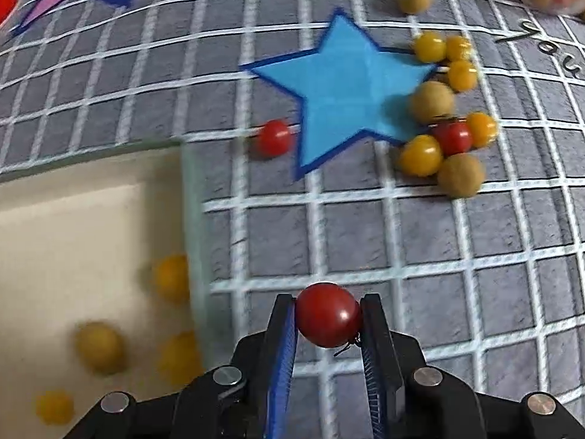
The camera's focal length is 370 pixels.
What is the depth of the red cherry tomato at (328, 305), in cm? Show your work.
Real size: about 2.1 cm
Endpoints: (328, 282), (328, 347)
Size in the image = 347 - 282 = 65 px
Distance = focal length * real size / size in the image = 370 * 2.1 / 65 = 12.0 cm
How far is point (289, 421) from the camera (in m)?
0.159
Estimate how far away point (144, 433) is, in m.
0.063
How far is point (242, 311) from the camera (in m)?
0.176
